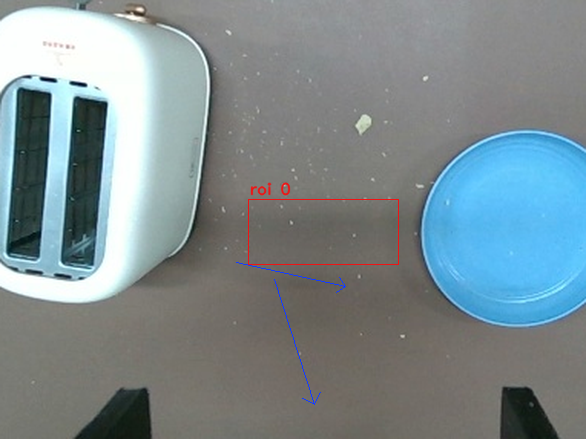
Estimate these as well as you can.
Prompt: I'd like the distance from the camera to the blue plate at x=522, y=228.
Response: The image puts the blue plate at x=522, y=228 at a depth of 0.578m.

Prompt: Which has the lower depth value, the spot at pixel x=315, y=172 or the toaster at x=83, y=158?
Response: Between the toaster at x=83, y=158 and the spot at pixel x=315, y=172, the nearer to the camera turns out to be the toaster at x=83, y=158.

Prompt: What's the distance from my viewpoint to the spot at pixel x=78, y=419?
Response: In camera coordinates, the spot at pixel x=78, y=419 has a depth of 0.691m.

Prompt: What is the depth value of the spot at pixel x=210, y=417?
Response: Along the camera's viewing axis, the spot at pixel x=210, y=417 is 0.671m out.

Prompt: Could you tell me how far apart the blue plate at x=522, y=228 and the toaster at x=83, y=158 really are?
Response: The real-world distance between the blue plate at x=522, y=228 and the toaster at x=83, y=158 is approximately 0.408m.

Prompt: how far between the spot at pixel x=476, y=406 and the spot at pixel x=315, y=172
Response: The straight-line distance between the spot at pixel x=476, y=406 and the spot at pixel x=315, y=172 is 0.305m.

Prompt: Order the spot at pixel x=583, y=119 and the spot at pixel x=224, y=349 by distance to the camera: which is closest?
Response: Between the spot at pixel x=583, y=119 and the spot at pixel x=224, y=349, the one more in the foreground is the spot at pixel x=583, y=119.

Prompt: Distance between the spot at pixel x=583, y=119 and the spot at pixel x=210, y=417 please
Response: A straight line from the spot at pixel x=583, y=119 to the spot at pixel x=210, y=417 would be 0.499m long.

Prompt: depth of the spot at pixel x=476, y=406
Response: Seen from the camera, the spot at pixel x=476, y=406 lies at a depth of 0.631m.

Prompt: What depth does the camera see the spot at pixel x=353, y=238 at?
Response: The camera is separated from the spot at pixel x=353, y=238 by 0.607m.

